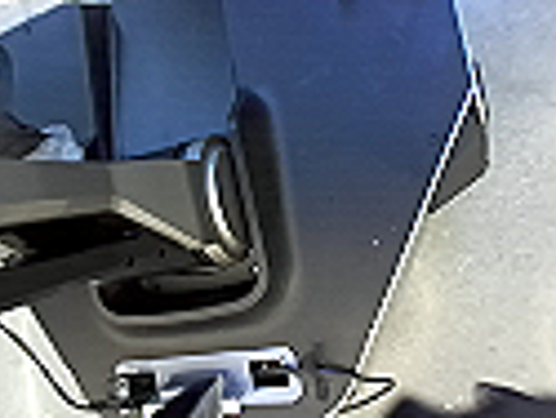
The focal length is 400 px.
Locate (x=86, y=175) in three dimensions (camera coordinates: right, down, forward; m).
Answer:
(-0.120, -0.021, 0.256)

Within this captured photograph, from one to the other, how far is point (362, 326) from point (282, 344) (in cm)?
8.3

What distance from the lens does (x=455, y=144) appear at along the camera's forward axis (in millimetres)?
374

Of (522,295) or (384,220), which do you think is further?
(522,295)

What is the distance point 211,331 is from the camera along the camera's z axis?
425 mm

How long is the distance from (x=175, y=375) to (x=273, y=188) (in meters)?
0.235

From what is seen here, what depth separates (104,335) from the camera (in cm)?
48.6

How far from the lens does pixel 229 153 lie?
37.7 centimetres

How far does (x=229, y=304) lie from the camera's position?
402 mm

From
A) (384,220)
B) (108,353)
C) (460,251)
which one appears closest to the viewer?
(384,220)

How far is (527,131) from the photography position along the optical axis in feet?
1.922

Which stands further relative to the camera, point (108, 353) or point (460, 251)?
point (460, 251)

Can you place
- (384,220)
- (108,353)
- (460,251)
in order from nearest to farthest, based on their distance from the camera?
(384,220)
(108,353)
(460,251)

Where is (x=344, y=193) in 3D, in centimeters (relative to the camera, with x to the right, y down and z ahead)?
(6.4, -1.5, 38.3)

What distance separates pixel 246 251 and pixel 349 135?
0.487ft

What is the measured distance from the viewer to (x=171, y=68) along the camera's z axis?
0.473 metres

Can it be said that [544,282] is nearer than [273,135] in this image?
No

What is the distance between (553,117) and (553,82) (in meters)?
0.052

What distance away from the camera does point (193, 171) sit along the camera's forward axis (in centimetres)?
33.5

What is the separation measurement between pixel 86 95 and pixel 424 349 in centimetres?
61.6

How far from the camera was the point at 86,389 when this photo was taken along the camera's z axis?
1.650ft

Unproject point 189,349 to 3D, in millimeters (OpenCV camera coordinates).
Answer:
(-96, 153, 438)

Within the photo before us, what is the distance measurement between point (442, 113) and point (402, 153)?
0.165 ft
